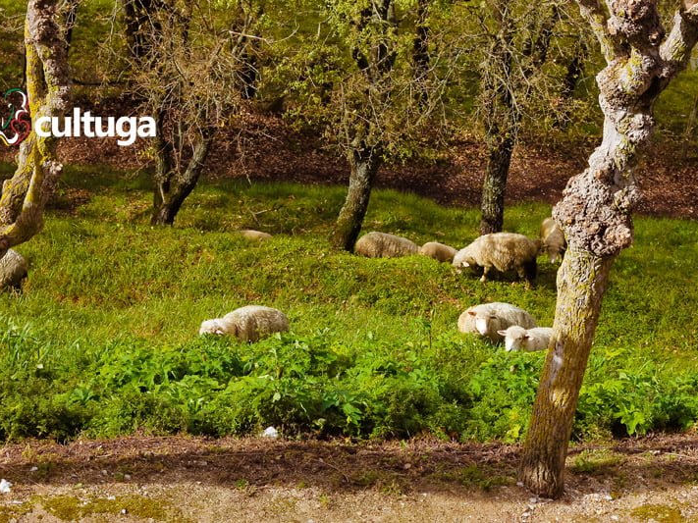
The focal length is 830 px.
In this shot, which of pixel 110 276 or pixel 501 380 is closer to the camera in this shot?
pixel 501 380

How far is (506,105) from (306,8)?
592 inches

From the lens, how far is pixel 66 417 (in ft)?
27.9

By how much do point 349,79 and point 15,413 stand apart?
399 inches

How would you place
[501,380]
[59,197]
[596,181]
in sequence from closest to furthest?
[596,181] < [501,380] < [59,197]

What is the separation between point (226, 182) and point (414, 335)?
1085 centimetres

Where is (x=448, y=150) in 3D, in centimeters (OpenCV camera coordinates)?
(298, -334, 2496)

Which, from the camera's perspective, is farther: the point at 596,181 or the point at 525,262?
the point at 525,262

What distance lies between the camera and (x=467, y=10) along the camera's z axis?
56.0 ft

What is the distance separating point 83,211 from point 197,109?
15.6 feet

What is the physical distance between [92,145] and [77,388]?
15937 millimetres

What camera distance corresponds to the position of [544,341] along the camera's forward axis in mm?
12523

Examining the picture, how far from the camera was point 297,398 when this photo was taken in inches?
339

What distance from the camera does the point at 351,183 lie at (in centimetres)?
1784

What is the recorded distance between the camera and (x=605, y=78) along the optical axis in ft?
22.5

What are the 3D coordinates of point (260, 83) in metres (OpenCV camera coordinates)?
(-1.82, -3.67, 17.15)

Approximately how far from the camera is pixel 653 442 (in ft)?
29.8

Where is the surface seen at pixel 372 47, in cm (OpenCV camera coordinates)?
(46, -422, 1636)

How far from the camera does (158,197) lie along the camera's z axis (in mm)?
18606

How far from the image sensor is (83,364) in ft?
33.6

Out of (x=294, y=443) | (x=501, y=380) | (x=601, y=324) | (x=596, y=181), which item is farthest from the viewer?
(x=601, y=324)

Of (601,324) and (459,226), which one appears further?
(459,226)

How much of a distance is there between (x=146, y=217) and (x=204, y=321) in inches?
308
